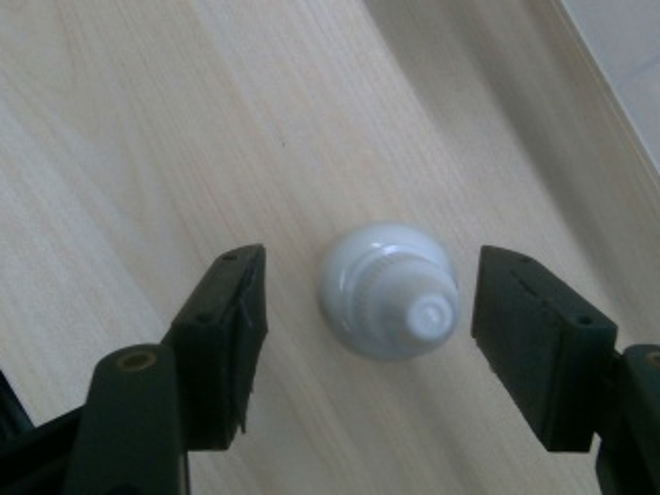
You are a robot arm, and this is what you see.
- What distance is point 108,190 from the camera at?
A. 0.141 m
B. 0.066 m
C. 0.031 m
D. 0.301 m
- A
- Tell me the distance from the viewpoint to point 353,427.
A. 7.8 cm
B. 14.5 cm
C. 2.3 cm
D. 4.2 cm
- B
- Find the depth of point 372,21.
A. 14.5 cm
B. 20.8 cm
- A
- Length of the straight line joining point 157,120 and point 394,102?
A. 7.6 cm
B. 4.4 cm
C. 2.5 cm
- A
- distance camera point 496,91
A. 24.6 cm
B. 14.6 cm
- B
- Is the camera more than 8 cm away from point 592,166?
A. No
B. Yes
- B
